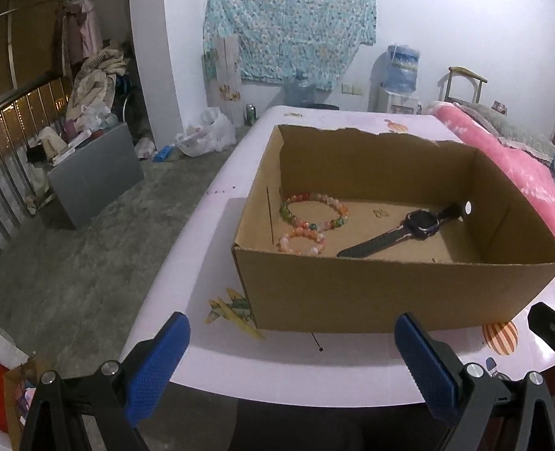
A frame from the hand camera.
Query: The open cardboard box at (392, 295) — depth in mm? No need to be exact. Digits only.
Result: 165
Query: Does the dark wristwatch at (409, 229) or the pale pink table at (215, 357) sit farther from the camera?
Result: dark wristwatch
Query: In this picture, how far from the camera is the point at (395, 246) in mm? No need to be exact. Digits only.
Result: 288
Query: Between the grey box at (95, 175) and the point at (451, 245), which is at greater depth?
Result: grey box at (95, 175)
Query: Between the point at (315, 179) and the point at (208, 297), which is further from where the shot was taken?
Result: point at (315, 179)
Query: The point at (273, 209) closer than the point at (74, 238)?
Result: yes
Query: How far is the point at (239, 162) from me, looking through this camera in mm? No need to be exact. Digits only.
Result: 474
